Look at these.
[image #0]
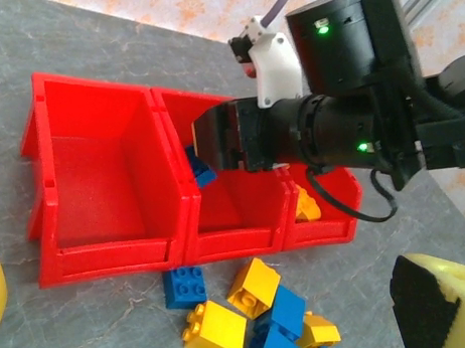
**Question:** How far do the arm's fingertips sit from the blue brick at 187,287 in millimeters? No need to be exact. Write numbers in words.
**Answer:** two hundred seventy millimetres

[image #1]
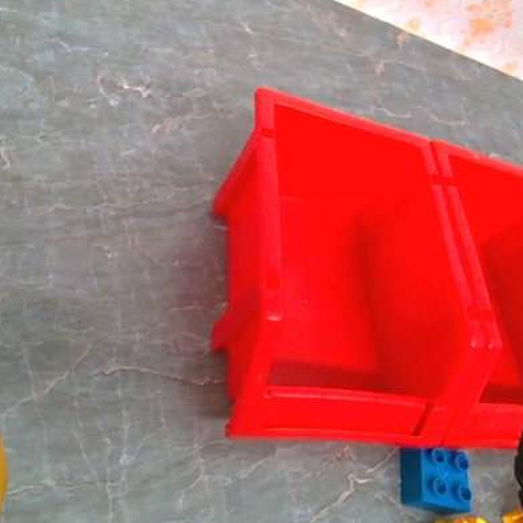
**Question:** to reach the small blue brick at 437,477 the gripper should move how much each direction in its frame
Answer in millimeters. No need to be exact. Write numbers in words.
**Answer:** right by ninety-eight millimetres, down by one hundred fifty-eight millimetres, forward by one hundred thirty-five millimetres

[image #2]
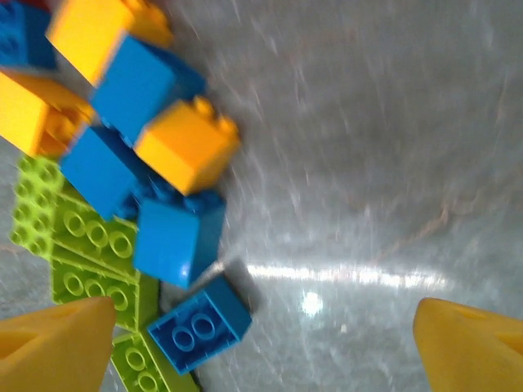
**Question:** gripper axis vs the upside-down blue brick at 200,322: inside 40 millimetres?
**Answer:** no

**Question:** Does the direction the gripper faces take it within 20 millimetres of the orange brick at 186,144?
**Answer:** no

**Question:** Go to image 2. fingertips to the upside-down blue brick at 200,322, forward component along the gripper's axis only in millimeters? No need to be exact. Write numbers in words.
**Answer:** fifty-seven millimetres

